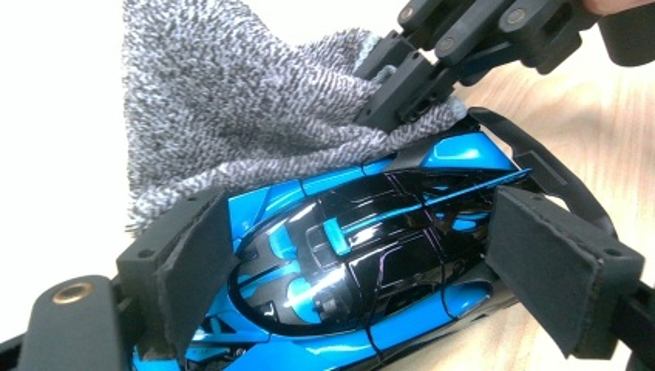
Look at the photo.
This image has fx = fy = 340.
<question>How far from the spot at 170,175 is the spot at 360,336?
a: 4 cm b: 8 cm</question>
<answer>b</answer>
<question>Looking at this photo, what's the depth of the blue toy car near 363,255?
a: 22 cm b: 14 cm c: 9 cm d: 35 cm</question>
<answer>c</answer>
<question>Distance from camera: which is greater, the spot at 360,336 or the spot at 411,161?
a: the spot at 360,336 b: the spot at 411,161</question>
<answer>b</answer>
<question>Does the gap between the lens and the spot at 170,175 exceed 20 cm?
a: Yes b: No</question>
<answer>b</answer>
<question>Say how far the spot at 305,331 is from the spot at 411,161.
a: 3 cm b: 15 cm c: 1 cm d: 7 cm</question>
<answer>d</answer>
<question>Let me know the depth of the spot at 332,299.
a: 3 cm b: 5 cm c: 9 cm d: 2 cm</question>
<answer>c</answer>
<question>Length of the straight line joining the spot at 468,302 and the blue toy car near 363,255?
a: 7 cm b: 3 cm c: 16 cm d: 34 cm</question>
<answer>b</answer>
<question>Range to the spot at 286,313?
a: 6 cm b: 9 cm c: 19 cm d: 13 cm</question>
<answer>b</answer>
